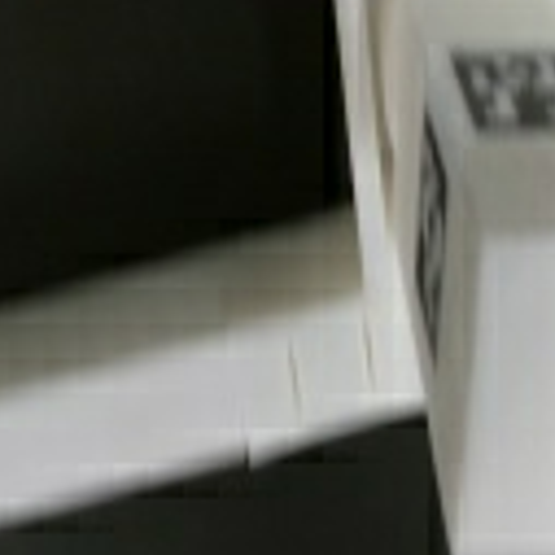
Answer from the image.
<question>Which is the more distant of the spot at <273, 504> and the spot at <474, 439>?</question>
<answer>the spot at <273, 504></answer>
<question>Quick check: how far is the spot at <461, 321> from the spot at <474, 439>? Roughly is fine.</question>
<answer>0.01 m</answer>
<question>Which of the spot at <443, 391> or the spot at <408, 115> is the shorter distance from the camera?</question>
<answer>the spot at <443, 391></answer>
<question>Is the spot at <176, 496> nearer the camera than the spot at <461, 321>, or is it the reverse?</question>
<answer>the spot at <461, 321></answer>
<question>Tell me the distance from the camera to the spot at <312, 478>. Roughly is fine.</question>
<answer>0.22 m</answer>
